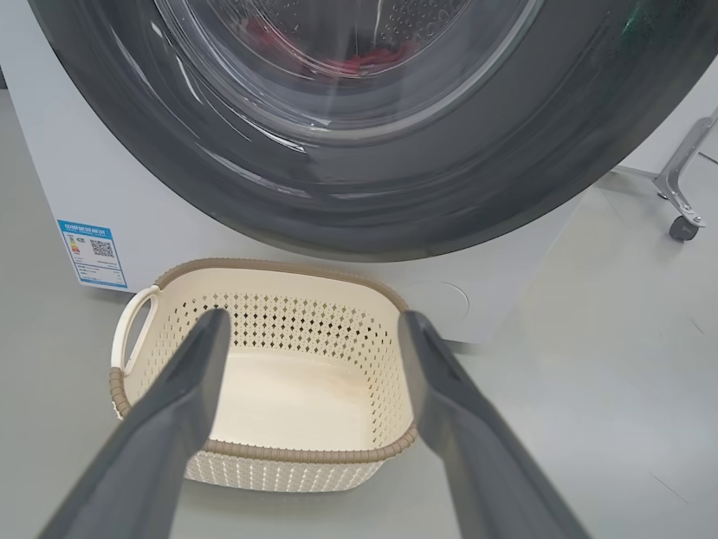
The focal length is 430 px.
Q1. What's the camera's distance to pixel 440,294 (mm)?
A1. 534 millimetres.

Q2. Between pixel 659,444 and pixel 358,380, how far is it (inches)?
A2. 16.0 inches.

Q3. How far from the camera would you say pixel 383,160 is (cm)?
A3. 35.8 centimetres.

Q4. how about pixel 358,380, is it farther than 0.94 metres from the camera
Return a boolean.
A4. False

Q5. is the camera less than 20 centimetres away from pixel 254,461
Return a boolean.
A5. False

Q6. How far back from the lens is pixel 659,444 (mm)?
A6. 593 millimetres.

